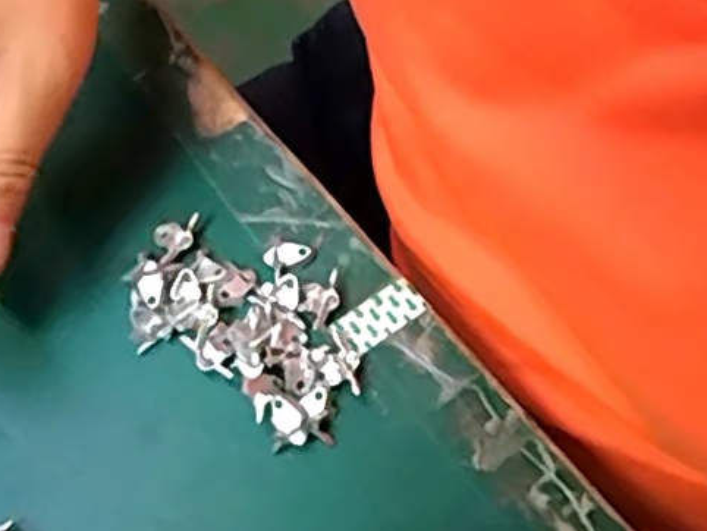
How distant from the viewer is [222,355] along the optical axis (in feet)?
0.836

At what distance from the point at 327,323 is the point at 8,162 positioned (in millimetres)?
100

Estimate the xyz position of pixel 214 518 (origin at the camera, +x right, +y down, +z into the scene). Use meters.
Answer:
(-0.037, 0.066, 0.244)

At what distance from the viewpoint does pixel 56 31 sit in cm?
21.4

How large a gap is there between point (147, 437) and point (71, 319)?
4.3 centimetres

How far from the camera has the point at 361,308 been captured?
0.265 metres

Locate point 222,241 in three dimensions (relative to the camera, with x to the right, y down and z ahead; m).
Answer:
(-0.041, -0.008, 0.274)

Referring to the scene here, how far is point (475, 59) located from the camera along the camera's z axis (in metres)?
0.223

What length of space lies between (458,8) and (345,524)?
5.39 inches

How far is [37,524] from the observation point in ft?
0.791

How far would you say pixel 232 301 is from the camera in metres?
0.263

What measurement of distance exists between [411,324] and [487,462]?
0.140 feet

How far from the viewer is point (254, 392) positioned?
24.5 centimetres

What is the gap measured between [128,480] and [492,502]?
9.7 centimetres

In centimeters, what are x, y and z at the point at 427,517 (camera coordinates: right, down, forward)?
(1.8, 6.4, 24.2)

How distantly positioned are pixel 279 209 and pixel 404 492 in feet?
0.301

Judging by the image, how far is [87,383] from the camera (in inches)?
10.11

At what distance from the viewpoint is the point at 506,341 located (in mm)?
278
